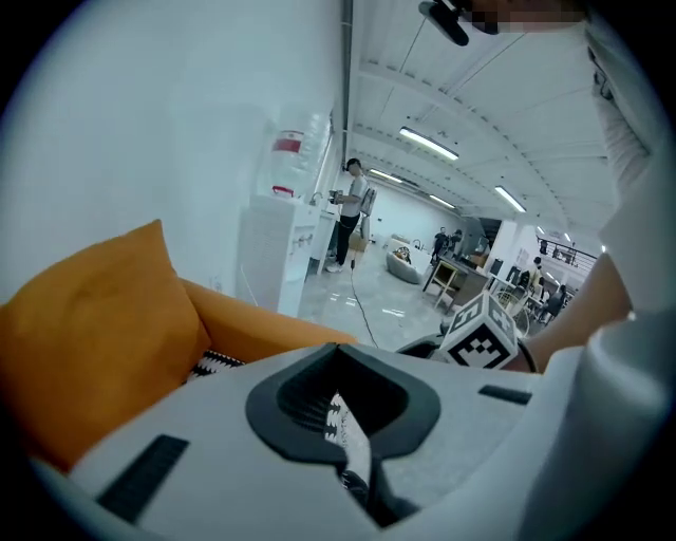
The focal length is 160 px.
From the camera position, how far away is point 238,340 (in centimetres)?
40.9

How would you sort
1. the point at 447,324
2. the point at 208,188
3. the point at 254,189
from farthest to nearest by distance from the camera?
the point at 254,189 → the point at 208,188 → the point at 447,324

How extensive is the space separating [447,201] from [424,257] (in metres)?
2.794

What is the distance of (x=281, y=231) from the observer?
2.451ft

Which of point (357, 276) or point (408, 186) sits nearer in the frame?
point (357, 276)

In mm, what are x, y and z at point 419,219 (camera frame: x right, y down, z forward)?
(2858, -1672, 5034)

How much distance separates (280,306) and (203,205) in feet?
2.216

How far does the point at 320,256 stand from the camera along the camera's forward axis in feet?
7.447

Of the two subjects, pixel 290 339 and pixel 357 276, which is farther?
pixel 357 276

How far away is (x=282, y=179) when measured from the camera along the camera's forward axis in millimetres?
724

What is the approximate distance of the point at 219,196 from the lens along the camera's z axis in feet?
1.951

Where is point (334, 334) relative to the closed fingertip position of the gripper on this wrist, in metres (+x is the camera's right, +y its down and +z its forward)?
(-0.017, 0.149, 0.349)

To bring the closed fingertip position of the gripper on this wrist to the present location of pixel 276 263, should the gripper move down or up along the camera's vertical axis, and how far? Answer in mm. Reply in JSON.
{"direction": "up", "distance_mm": 74}

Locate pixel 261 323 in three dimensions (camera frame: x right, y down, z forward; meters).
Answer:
(-0.218, 0.163, 0.420)

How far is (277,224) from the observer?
742 mm

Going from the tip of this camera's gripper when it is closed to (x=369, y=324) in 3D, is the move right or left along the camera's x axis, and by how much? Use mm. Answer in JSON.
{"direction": "right", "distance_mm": 323}

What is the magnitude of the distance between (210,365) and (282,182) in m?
0.830

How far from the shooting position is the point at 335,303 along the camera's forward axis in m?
1.782

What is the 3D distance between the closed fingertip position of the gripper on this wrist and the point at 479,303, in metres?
0.166

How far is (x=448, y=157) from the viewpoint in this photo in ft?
9.721

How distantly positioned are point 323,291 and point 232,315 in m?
1.581

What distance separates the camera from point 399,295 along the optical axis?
8.023 feet

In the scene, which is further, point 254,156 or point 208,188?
point 254,156

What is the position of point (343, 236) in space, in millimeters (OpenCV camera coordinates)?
(106, -507, 2537)

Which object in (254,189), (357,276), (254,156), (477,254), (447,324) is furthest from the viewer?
(477,254)

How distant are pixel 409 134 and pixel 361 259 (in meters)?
2.792

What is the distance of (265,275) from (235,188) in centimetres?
49.1
